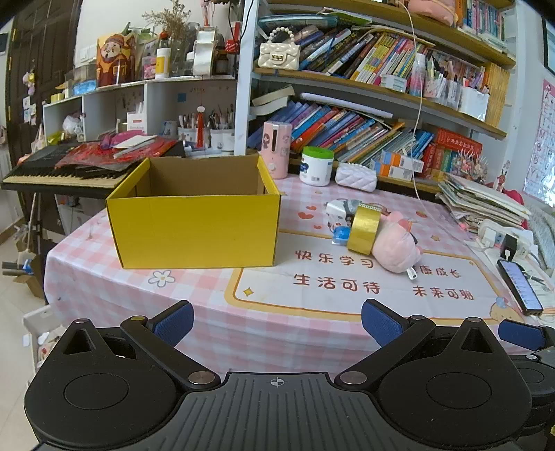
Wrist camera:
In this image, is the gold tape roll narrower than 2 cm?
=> no
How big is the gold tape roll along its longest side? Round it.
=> 9 cm
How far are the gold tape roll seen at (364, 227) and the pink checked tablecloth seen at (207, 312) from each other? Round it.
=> 29 cm
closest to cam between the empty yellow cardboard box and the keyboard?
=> the empty yellow cardboard box
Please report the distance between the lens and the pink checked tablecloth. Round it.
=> 33 cm
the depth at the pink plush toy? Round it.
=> 39 cm
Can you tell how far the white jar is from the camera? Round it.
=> 72 cm
